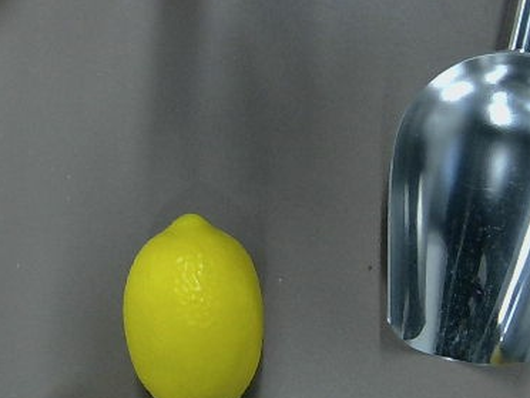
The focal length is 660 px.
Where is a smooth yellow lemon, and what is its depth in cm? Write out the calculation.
Position in the image: (191, 294)
Edges: (148, 390), (240, 245)
Size in the image = sqrt((240 - 148)**2 + (390 - 245)**2) = 172 px
True size ~ 7.6 cm
Depth = focal length * true size / size in the image = 660 * 7.6 / 172 = 29.2 cm
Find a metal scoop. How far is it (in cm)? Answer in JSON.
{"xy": [505, 173], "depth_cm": 30.6}
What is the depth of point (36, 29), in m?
0.376
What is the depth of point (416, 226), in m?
0.315
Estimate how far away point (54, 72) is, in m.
0.371
